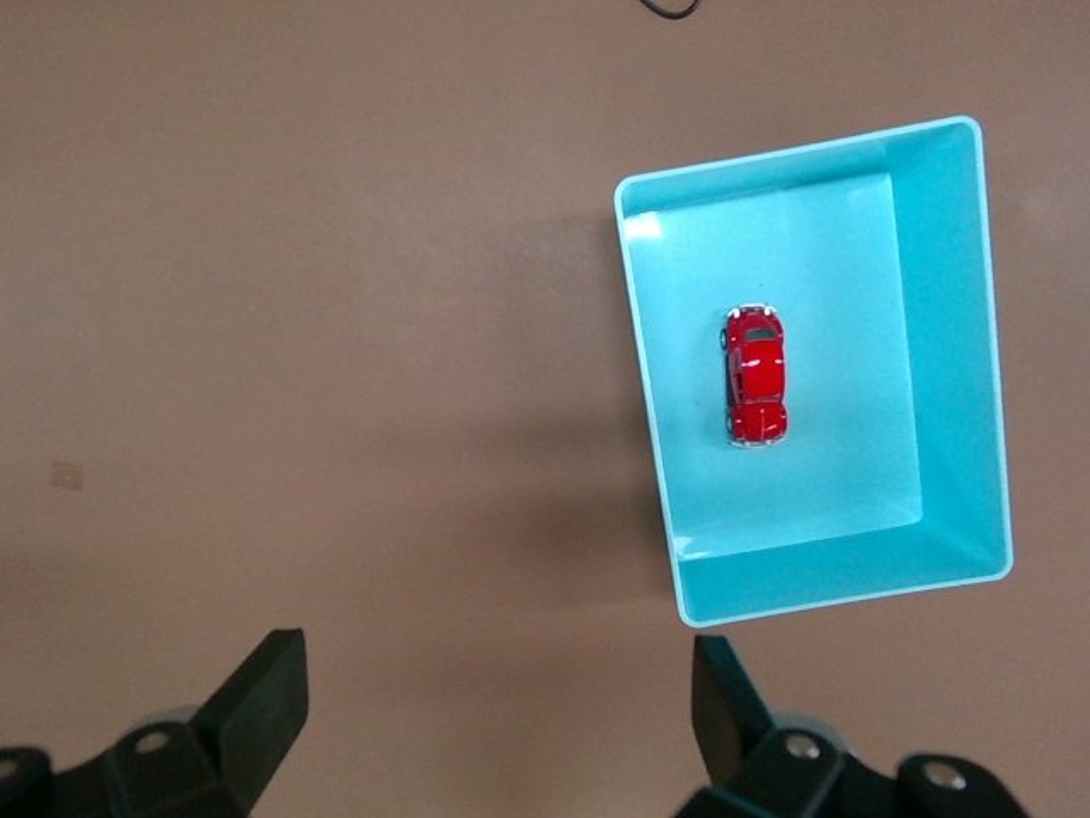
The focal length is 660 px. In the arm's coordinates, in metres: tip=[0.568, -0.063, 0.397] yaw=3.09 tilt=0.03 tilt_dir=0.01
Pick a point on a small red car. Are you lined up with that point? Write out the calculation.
Small red car: pixel (751, 336)
Spot straight below the gripper: (547, 427)
Gap right in the image ≈ 0.157 m
Gap up in the image ≈ 0.074 m
Image right, in the arm's axes = (cos(yaw), sin(yaw)) = (cos(3.09), sin(3.09)) = (-0.999, 0.052)
Image up, in the arm's axes = (-sin(yaw), cos(yaw)) = (-0.052, -0.999)
Move = gap right × image right + gap up × image up = 0.157 × (-0.999, 0.052) + 0.074 × (-0.052, -0.999) = (-0.161, -0.066) m
New position = tip + move = (0.568, -0.063) + (-0.161, -0.066) = (0.407, -0.129) m
Distance to move = √((-0.161)² + (-0.066)²) = 0.174 m
Lined up (within 0.02 m)? 0.174 ≥ 0.02, so no
